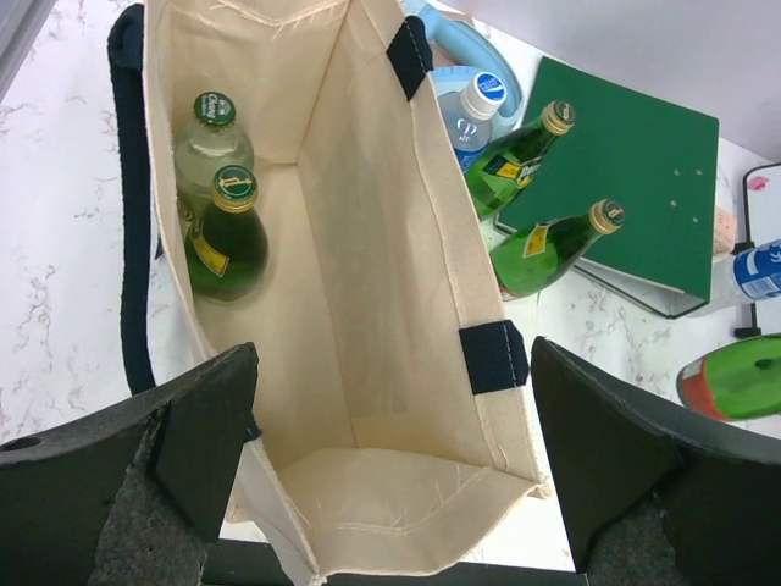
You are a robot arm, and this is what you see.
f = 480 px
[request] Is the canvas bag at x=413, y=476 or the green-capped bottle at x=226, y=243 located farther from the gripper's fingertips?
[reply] the green-capped bottle
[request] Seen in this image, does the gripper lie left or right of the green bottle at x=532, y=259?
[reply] left
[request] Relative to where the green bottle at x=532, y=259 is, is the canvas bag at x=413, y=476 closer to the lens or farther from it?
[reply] closer
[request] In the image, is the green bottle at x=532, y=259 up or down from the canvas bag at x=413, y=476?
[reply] up
